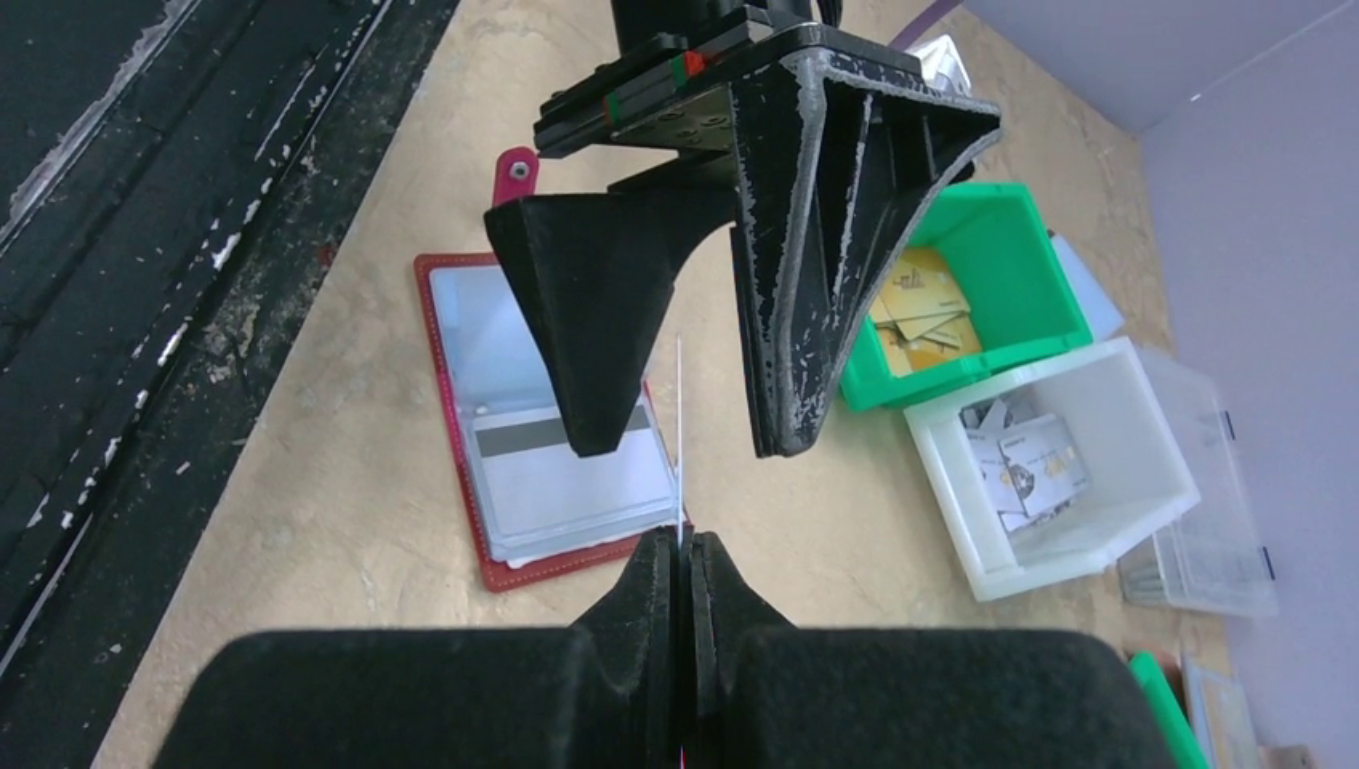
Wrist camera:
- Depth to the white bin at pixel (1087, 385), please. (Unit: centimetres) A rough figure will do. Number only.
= 49
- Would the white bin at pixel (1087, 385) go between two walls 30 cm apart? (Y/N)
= Y
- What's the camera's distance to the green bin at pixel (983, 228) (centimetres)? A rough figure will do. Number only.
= 49
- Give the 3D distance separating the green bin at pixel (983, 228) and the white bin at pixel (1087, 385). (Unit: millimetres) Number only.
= 134
